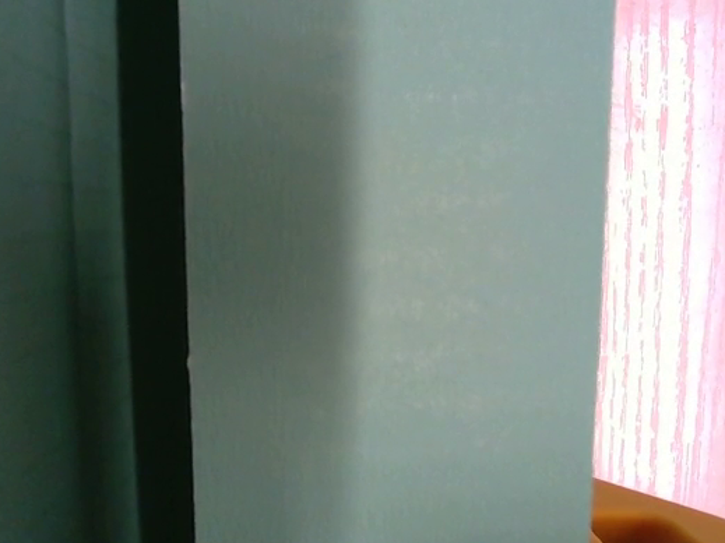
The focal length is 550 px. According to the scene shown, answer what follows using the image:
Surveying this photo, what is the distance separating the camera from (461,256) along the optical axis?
0.055 metres

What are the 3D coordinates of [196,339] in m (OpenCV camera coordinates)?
(-0.017, 0.007, 0.054)

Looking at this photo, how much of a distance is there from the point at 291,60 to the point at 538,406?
4.3 centimetres

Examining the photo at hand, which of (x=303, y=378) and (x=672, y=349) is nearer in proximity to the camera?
(x=303, y=378)

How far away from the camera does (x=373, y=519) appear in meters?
0.057

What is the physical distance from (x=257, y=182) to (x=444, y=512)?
39mm

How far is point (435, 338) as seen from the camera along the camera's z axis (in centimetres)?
5.6

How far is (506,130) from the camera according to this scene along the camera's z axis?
55 millimetres

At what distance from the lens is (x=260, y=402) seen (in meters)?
0.055

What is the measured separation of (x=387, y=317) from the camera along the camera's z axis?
55 mm

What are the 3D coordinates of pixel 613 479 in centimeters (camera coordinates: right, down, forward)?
(7.1, 5.9, 15.7)

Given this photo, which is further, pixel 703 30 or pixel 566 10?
pixel 703 30

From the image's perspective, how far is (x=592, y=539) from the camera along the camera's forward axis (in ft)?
0.207

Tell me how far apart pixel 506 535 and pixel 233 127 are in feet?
0.164

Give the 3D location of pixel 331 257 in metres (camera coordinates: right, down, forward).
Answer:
(-0.003, -0.001, 0.055)

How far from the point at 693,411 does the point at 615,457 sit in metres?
0.025

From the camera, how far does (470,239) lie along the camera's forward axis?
5.5cm

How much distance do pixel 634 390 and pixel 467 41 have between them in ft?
0.435

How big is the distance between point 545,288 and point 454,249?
10 mm

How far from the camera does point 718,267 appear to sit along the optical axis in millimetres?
153

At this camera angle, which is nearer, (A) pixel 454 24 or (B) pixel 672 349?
(A) pixel 454 24
